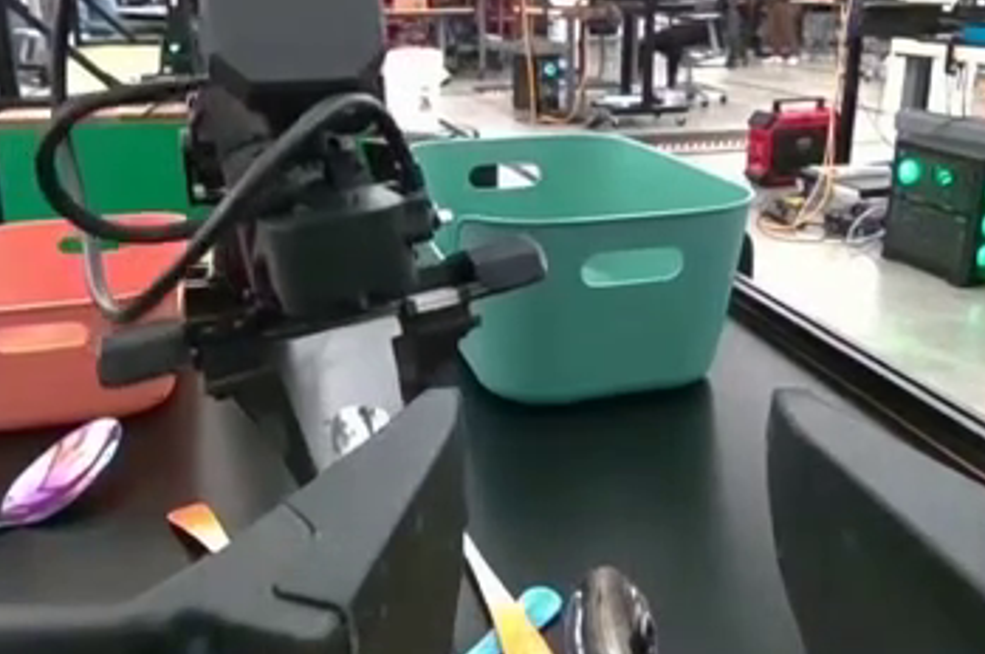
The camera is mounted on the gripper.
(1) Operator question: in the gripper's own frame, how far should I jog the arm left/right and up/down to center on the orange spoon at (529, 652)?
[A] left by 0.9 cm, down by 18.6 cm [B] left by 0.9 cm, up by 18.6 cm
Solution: A
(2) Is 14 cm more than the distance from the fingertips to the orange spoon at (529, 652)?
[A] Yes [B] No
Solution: B
